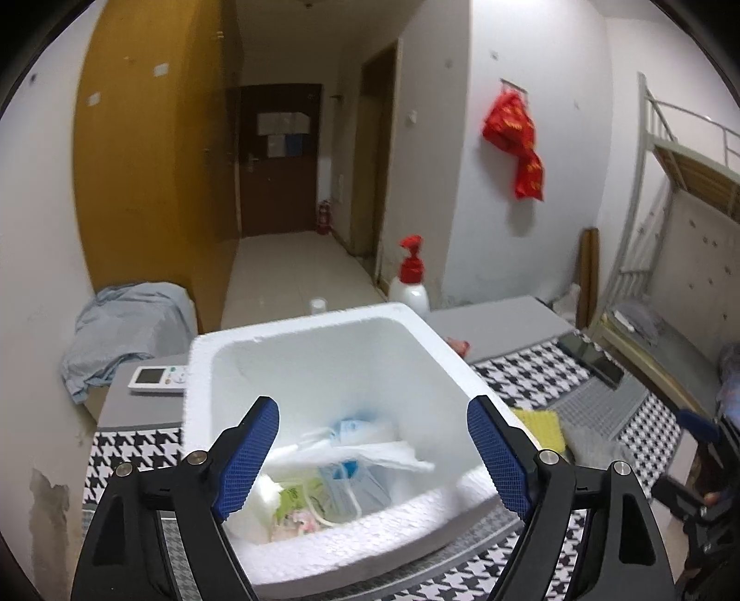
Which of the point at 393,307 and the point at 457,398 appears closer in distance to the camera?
the point at 457,398

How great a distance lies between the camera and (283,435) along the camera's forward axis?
0.246 metres

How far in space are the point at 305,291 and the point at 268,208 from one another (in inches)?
71.34

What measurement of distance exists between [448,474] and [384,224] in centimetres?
207.5

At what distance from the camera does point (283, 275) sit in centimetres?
245.0

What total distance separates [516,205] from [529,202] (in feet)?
0.416

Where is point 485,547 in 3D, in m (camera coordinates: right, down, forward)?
(0.109, 0.217, 0.194)

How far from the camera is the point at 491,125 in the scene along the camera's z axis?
996 millimetres

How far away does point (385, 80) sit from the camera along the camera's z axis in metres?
1.860

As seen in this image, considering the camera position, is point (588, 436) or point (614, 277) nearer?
point (588, 436)

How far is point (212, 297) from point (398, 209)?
134.2cm

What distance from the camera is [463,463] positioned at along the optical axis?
0.527 ft

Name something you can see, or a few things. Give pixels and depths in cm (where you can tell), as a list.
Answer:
- white foam box (296,326): 20.9 cm
- remote control (157,378): 32.2 cm
- white cloth (370,456)

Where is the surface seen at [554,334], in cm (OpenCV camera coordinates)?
(38.7, 2.8, 51.7)

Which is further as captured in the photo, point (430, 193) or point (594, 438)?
point (430, 193)

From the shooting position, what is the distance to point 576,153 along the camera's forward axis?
1314mm

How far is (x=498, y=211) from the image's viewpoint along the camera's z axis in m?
1.364

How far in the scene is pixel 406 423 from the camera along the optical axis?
0.743 ft
